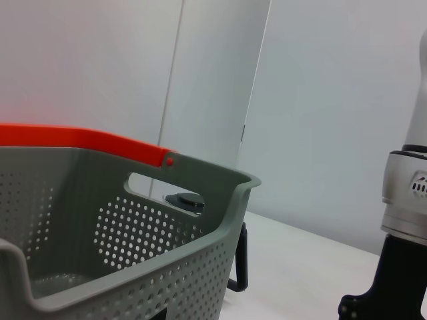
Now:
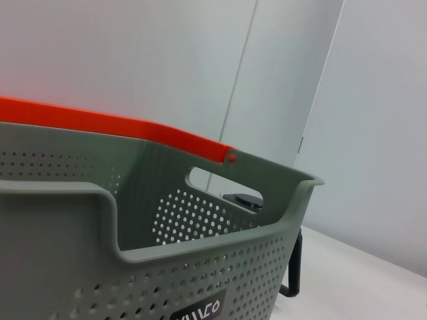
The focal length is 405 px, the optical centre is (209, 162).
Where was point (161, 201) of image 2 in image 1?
[101, 210]
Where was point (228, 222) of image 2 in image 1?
[171, 226]
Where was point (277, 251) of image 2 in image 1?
[218, 257]
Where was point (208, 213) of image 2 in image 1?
[150, 218]
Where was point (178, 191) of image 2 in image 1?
[117, 198]
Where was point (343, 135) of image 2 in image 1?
[283, 121]
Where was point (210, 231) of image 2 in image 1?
[154, 237]
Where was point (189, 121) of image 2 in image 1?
[125, 122]
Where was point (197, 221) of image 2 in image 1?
[140, 227]
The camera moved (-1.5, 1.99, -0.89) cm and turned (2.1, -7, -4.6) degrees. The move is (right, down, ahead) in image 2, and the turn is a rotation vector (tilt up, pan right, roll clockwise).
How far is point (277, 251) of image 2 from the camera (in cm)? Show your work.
Same point in image 1: (218, 257)
Lens distortion: small
Corrected for the turn = (218, 257) rotated by (-2.1, 7, 4.6) degrees = (260, 276)
Parallax in y = 276 - 251 = 25 px
Pixels from centre = 276 - 162 = 114 px
Depth = (focal length * move down - pixels from centre * move ahead) / parallax = (405 * 1.99 - 114 * (-0.89)) / 25 = (805.95 - (-101.46)) / 25 = 907.41 / 25 = 36.3 cm
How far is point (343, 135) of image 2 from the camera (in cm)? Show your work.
Same point in image 1: (283, 121)
Lens distortion: small
Corrected for the turn = (283, 121) rotated by (-2.1, 7, 4.6) degrees = (338, 143)
Parallax in y = 143 - 135 = 8 px, too small to triangulate
Depth ≈ 97.1 cm
